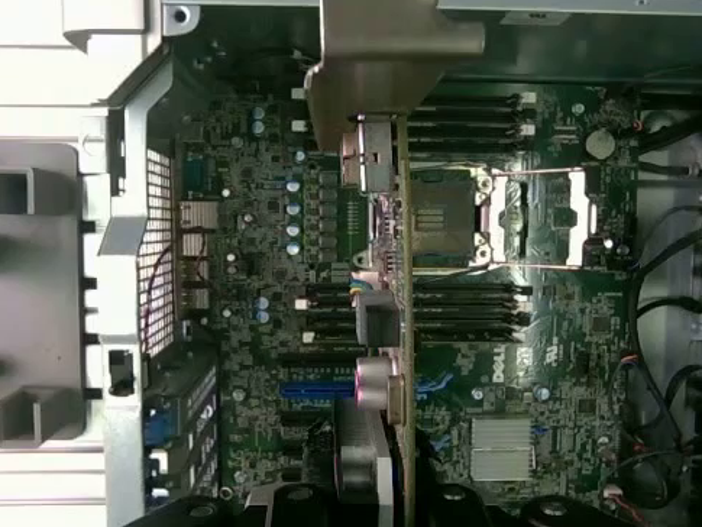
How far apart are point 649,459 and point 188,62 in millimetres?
386

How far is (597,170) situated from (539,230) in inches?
2.21

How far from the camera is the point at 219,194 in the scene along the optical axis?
1.236 feet

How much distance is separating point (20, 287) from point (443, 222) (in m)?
0.294

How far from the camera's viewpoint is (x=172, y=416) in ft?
0.905

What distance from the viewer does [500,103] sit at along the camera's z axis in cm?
37.8

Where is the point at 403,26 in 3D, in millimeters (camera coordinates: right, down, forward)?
(8, -38, 93)

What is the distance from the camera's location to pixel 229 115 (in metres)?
0.375

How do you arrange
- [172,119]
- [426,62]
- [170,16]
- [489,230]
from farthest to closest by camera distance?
[489,230] > [172,119] > [170,16] > [426,62]

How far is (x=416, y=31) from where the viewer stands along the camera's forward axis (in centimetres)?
9.3

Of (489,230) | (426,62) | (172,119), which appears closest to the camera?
(426,62)

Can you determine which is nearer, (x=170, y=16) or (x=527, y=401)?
(x=170, y=16)

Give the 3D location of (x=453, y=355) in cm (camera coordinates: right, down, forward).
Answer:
(7.0, 6.3, 39.0)

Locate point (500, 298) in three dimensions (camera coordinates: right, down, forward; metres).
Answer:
(0.101, 0.024, 0.387)

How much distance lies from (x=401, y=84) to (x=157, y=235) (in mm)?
215

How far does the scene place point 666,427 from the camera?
38.8 cm

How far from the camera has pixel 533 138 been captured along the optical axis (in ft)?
1.252

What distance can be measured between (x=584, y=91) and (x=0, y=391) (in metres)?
0.451

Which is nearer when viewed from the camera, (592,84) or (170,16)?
(170,16)

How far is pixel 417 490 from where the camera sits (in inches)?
4.40

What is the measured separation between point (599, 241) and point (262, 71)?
0.803 ft

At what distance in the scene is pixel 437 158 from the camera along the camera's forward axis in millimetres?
381
